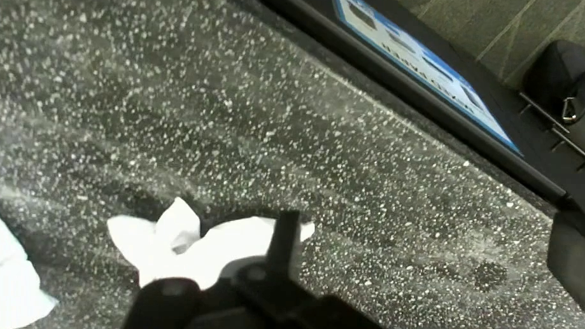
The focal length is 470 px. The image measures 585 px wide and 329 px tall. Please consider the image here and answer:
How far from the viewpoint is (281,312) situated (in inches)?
3.75

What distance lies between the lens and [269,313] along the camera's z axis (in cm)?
10.1

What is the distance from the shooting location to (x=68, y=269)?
380 mm

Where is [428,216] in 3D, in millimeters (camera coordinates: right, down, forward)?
(105, 40, 350)

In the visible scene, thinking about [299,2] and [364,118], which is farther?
[299,2]

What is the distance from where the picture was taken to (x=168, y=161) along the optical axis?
0.323 m

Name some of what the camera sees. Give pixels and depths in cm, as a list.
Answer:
- scrap (209, 251): 32.5 cm

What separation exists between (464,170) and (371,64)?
6.95 inches

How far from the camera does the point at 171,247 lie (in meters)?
0.330

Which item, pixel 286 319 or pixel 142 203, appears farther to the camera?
pixel 142 203

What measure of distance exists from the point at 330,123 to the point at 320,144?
17 mm

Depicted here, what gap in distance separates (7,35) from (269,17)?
14.6 centimetres

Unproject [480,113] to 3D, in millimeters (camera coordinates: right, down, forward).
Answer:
(239, -65, 574)

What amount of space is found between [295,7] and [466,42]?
0.844 meters

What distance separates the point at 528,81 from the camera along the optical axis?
1.164m

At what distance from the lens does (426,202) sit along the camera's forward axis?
0.343 m

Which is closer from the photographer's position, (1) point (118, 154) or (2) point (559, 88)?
(1) point (118, 154)

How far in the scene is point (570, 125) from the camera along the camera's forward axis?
3.254ft
